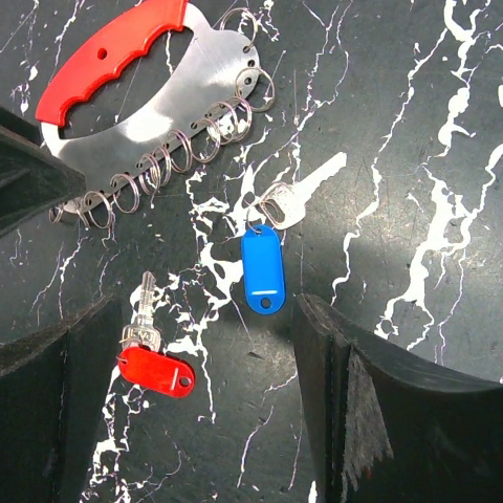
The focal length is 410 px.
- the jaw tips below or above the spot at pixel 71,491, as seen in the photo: above
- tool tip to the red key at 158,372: 11.2 centimeters
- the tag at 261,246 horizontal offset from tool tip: 2.7 centimeters to the right
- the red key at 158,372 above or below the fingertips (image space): below
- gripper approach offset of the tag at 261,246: 6.4 centimeters
